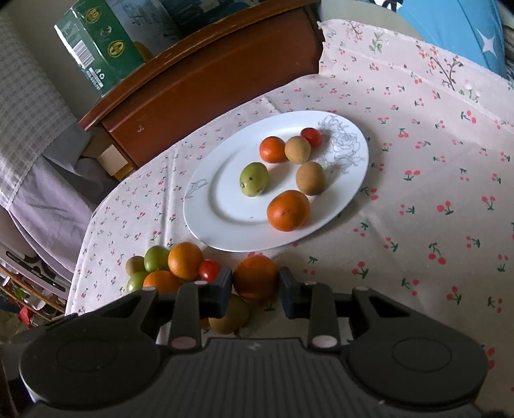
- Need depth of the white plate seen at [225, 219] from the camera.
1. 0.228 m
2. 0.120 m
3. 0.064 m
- 1
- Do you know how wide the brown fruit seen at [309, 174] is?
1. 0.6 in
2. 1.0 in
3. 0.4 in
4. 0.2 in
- 2
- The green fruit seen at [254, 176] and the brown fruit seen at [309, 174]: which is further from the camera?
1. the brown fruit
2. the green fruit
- 2
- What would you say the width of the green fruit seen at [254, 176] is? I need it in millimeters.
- 27 mm
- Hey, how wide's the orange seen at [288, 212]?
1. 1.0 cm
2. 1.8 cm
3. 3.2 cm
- 3
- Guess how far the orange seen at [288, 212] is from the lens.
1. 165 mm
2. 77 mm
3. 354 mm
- 1
